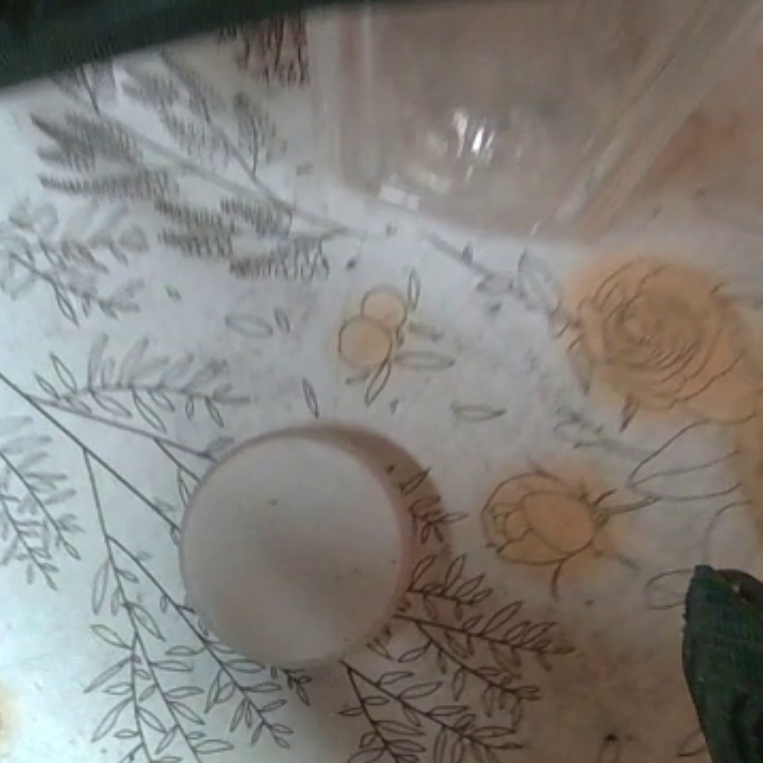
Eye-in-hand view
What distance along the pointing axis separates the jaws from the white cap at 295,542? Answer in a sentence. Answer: For the fingertips to be even with the white cap at 295,542, the arm must advance 3.9 cm.
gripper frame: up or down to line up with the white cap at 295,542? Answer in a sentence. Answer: In the end effector's frame, the vertical direction toward the white cap at 295,542 is down.
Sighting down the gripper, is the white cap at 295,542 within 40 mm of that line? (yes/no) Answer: Yes.
